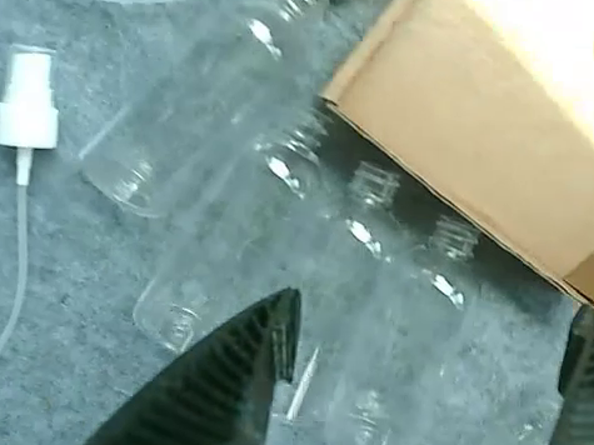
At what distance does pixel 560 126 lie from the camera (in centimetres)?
23.6

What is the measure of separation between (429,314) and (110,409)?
0.154 metres

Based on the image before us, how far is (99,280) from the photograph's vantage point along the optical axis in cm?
26.2

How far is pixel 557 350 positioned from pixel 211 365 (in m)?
0.208

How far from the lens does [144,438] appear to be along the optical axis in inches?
3.37

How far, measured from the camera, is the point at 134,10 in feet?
0.785

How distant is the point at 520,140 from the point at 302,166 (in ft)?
0.316

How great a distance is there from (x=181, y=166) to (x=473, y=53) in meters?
0.135

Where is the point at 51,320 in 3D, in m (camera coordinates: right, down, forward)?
(-0.110, 0.044, 0.267)

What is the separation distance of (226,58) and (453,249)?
13.0 cm

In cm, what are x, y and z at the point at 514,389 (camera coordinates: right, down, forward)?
(10.2, 7.9, 26.1)

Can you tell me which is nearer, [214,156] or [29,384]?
[214,156]

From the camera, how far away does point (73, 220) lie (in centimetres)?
25.8

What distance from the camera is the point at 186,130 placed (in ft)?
0.811

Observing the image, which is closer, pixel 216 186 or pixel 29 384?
pixel 216 186

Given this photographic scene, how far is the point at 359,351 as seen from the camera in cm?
26.2

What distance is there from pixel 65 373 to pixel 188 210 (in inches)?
3.75

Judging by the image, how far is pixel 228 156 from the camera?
24.8cm

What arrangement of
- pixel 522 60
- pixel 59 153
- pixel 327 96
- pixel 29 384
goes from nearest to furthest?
pixel 327 96 → pixel 522 60 → pixel 59 153 → pixel 29 384

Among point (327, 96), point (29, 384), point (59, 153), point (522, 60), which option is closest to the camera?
point (327, 96)

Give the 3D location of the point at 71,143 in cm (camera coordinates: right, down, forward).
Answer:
(-9.6, -3.4, 25.1)

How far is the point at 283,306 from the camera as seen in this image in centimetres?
11.9

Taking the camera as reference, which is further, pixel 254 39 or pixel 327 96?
pixel 254 39
